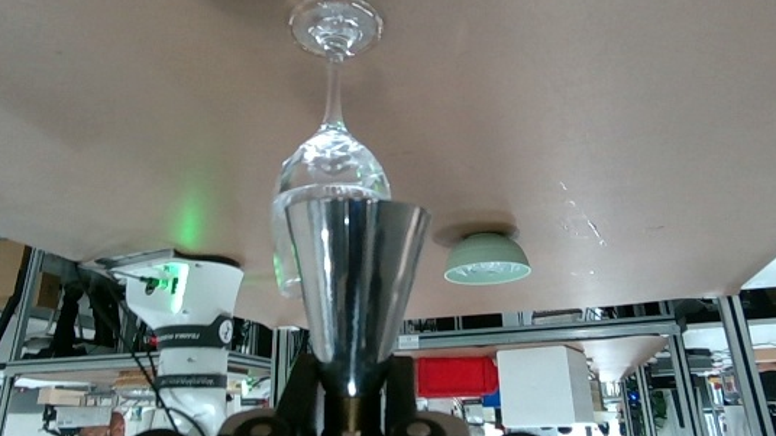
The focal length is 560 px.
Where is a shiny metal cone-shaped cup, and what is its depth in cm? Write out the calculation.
Pixel: (356, 248)
Edge pixels: (358, 200), (358, 396)
Span in pixels = 396 − 200 = 196 px
Actual span ≈ 5.0 cm
Depth = focal length × actual span ÷ span in pixels = 560 × 5.0 ÷ 196 = 14.3 cm
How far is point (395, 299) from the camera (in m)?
0.14
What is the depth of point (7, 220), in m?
0.77
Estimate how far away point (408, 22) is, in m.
0.41
